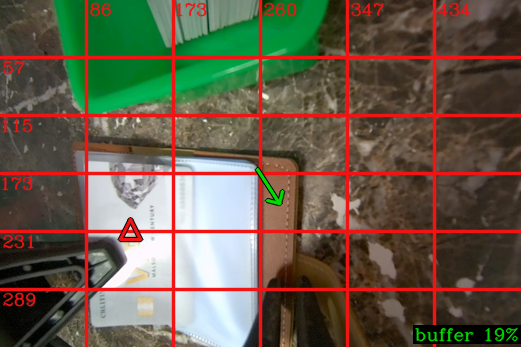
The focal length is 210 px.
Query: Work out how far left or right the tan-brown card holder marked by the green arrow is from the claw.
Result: Left 0.002 m
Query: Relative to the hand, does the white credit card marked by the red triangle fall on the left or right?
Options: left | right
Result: left
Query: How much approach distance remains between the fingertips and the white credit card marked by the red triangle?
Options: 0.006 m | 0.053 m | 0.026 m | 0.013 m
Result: 0.026 m
